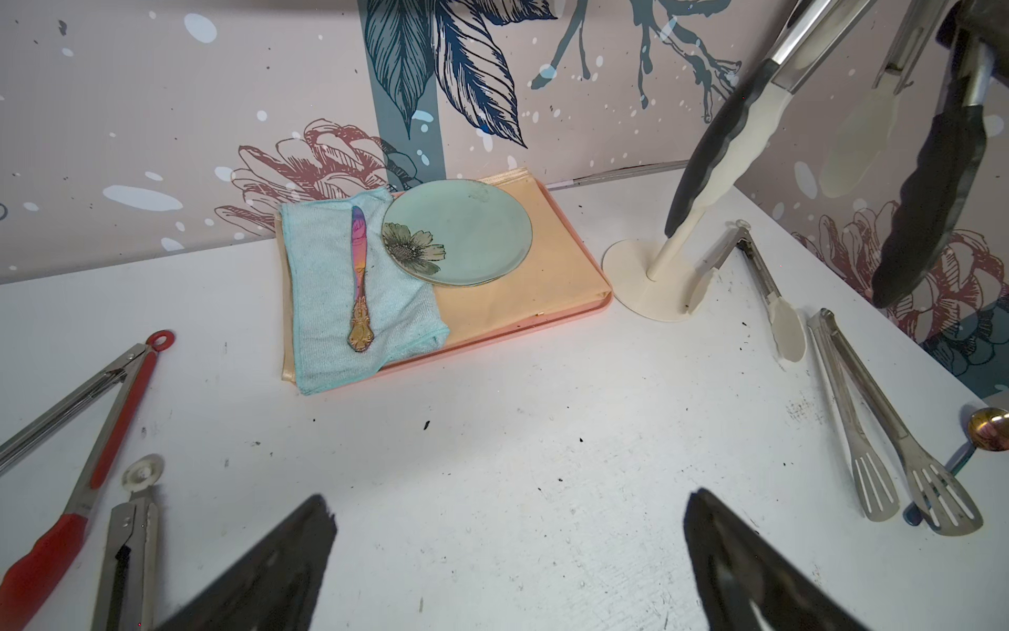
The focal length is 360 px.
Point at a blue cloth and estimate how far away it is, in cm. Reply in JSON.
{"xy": [411, 332], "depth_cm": 35.4}
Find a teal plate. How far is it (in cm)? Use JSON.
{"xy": [457, 229], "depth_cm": 49.0}
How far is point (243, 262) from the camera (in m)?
0.435
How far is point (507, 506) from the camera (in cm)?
30.9
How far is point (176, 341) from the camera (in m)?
0.366
